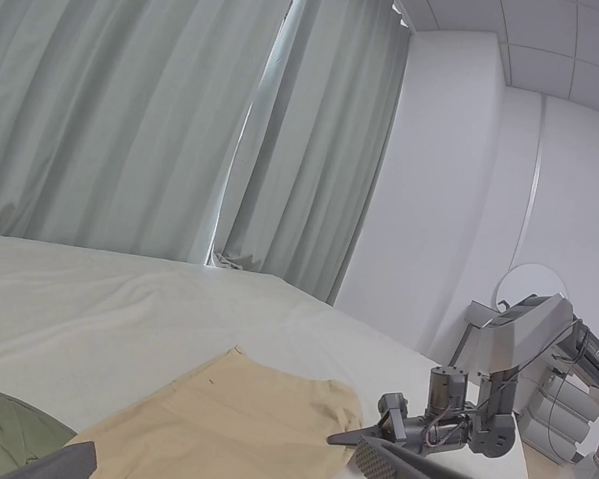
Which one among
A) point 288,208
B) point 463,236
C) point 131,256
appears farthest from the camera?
point 463,236

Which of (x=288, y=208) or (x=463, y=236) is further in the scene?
(x=463, y=236)

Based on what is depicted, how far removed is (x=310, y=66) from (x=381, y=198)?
3.936 feet

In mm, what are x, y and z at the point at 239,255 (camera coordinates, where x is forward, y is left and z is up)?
(1545, 331, -86)

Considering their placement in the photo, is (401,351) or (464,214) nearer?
(401,351)

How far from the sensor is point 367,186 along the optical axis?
7.736ft

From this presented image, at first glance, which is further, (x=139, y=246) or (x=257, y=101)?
(x=257, y=101)

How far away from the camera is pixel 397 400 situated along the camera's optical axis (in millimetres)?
364

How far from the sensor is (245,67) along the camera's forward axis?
128.7cm

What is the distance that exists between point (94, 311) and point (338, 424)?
49.1cm

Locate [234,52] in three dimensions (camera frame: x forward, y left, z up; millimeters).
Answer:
(1220, 247, 892)

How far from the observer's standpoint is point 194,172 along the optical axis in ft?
4.033

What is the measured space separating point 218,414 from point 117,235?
100.5cm

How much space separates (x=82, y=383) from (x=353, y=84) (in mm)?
2212

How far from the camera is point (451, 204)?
216.8 centimetres

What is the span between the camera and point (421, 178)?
7.504 ft

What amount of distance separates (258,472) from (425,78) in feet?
9.745

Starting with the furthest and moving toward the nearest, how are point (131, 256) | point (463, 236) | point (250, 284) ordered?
point (463, 236) → point (250, 284) → point (131, 256)

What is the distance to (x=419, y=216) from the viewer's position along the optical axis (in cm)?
225.2

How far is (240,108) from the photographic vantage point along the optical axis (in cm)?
132.7

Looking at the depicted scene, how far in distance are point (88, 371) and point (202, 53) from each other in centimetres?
130.4

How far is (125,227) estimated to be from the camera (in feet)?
3.401

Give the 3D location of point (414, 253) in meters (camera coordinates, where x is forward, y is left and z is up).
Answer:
(2.220, -0.898, -0.081)
